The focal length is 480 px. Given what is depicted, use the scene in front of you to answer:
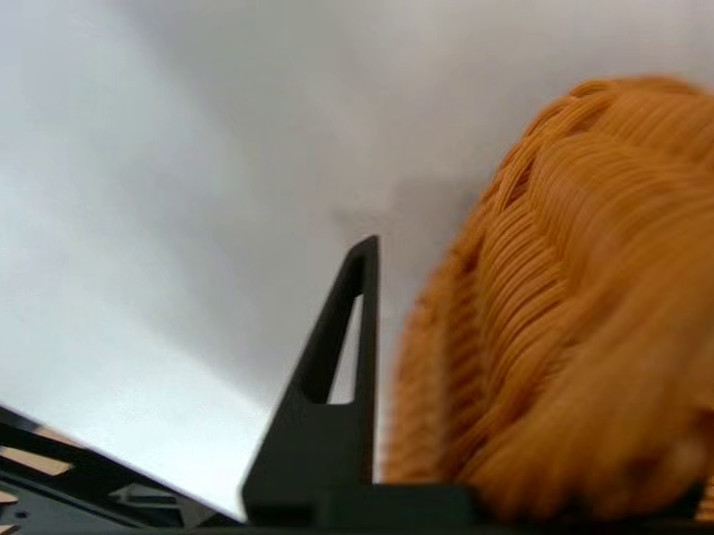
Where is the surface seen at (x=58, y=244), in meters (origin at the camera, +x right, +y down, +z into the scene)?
(-0.094, -0.007, 0.163)

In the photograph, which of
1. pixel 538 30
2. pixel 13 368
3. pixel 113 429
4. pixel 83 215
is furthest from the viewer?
pixel 113 429

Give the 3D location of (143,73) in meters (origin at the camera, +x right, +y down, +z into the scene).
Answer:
(-0.057, -0.052, 0.135)

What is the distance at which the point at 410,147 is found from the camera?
0.495 ft

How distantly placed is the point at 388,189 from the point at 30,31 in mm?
101

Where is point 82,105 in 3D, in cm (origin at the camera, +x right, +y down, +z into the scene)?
(-7.4, -4.4, 13.9)

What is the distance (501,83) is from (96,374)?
0.598 feet

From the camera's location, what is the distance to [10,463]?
9.86 inches

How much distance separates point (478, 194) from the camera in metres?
0.162

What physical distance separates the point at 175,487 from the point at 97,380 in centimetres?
8.0

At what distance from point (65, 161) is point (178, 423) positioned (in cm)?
12.0

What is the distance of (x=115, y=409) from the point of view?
0.684ft

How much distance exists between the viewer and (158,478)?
23.8cm

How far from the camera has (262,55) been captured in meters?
0.134

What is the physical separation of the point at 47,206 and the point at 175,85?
0.057 metres

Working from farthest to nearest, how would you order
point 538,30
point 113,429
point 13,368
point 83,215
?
point 113,429
point 13,368
point 83,215
point 538,30

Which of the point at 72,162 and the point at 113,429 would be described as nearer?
the point at 72,162

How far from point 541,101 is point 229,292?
124 millimetres

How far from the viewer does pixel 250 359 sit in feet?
0.650

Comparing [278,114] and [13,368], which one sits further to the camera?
[13,368]

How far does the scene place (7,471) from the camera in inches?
9.76

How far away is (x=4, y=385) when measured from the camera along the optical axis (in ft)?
0.643
